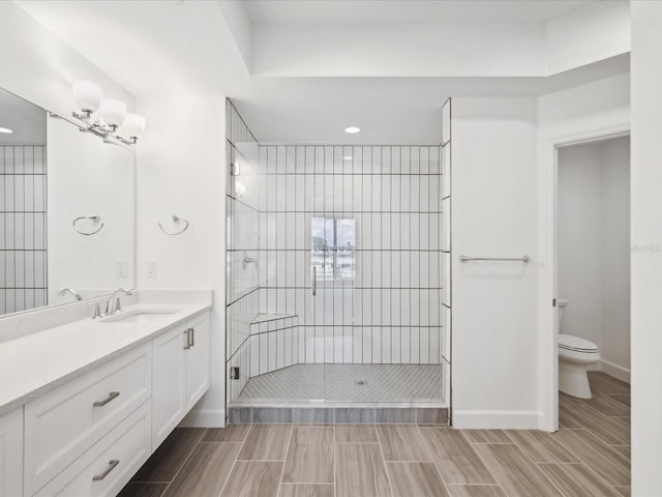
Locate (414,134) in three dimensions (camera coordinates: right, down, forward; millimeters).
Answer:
(762, -1046, 3150)

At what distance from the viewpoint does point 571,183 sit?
11.4 feet

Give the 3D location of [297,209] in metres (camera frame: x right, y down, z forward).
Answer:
(-0.33, -0.38, 3.36)

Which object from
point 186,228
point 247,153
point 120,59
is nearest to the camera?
point 120,59

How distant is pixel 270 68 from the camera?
2.14 meters

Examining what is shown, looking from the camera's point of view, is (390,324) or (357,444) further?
(390,324)

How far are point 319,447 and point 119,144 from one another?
7.83 ft

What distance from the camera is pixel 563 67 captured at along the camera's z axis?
6.95ft

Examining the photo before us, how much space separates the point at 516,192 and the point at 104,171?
9.14 feet

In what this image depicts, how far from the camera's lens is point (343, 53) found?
2.15 metres

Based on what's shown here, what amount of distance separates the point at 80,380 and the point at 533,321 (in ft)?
8.70

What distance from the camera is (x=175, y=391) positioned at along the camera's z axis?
1.95 meters

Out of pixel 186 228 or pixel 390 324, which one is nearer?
pixel 186 228

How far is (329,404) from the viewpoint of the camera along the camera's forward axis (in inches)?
100.0

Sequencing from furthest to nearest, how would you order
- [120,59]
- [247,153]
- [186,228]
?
[247,153] > [186,228] > [120,59]

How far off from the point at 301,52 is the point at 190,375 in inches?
83.5

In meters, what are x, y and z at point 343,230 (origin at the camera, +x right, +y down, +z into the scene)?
(0.13, -0.18, 3.34)

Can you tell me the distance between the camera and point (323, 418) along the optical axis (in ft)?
8.22

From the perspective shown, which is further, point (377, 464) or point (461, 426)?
point (461, 426)

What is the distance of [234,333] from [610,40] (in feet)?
10.0

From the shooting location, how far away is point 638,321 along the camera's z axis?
2.43ft

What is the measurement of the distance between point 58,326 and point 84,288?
0.28m

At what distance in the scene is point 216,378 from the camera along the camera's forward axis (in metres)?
2.44
